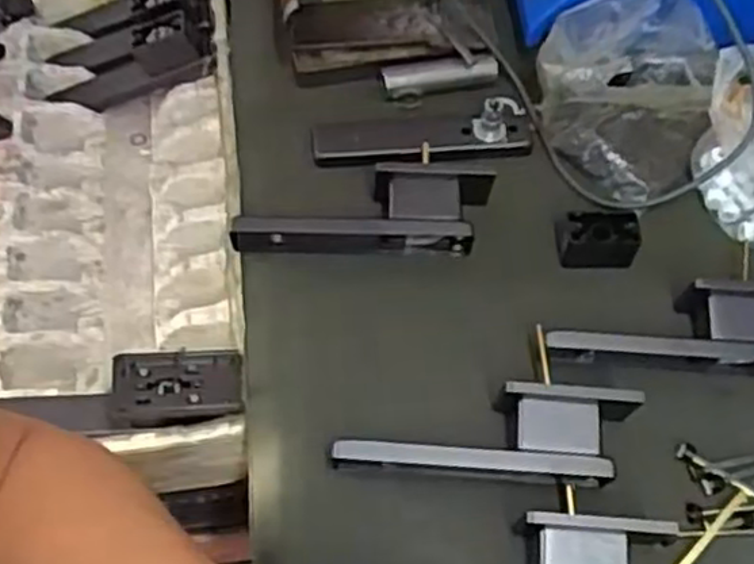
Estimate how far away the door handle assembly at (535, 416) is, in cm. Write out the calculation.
Opposite edges: (328, 449), (615, 473)
Actual size ≈ 18.1 cm
Apparent size = √((615 - 328)² + (473 - 449)²) = 288 px
Focal length ≈ 870 px
Distance from the camera = focal length · actual size / apparent size = 870 · 18.1 / 288 = 54.7 cm
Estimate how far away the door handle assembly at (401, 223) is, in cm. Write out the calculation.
Opposite edges: (231, 225), (473, 227)
Actual size ≈ 17.2 cm
Apparent size = √((473 - 231)² + (227 - 225)²) = 242 px
Distance from the camera = focal length · actual size / apparent size = 870 · 17.2 / 242 = 61.8 cm
